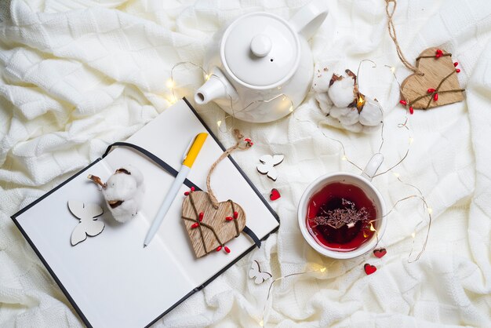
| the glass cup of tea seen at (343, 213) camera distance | 83cm |
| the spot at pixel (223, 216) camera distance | 85cm |
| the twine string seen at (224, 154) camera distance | 87cm |
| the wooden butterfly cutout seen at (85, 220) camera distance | 85cm |
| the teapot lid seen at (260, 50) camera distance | 77cm |
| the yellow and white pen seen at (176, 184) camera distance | 86cm |
